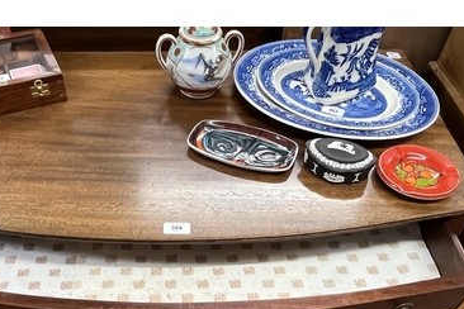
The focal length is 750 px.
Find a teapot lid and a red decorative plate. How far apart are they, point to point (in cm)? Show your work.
Teapot lid: pixel (200, 34), depth ≈ 135.7 cm
Red decorative plate: pixel (417, 172), depth ≈ 130.2 cm
Difference in the image plane ≈ 45.7 cm
Depth difference = 135.7 - 130.2 = 5.5 cm
Straight-line distance = √(difference in the image plane² + depth difference²) = √(45.7² + 5.5²) = 46.0 cm
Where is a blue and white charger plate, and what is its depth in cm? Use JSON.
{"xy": [322, 128], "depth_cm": 135.4}
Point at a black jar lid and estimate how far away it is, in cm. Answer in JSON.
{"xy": [339, 160], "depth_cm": 128.3}
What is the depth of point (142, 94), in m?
1.445
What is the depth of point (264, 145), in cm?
134.4
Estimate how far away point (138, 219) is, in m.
1.252
